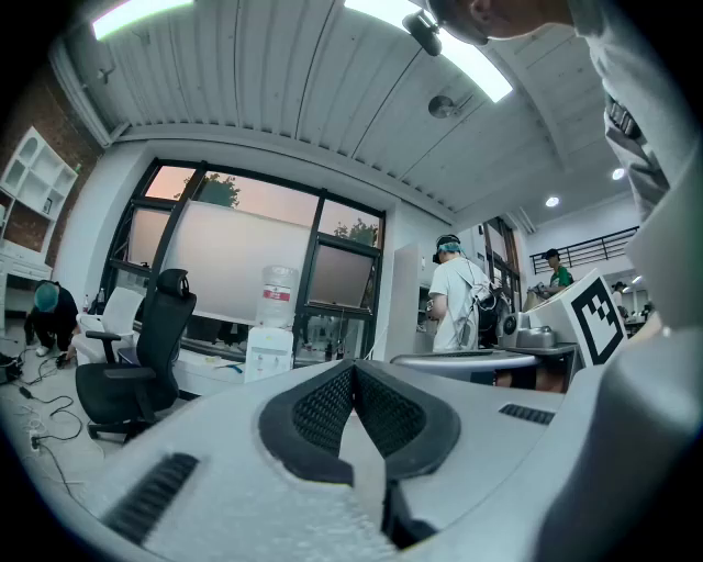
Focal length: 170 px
The point at (259,276) is at a depth of 6 feet.
The point at (412,172) is at a depth of 6 feet.
The point at (290,223) is at a depth of 6 feet.
The point at (224,197) is at a depth of 5 feet.
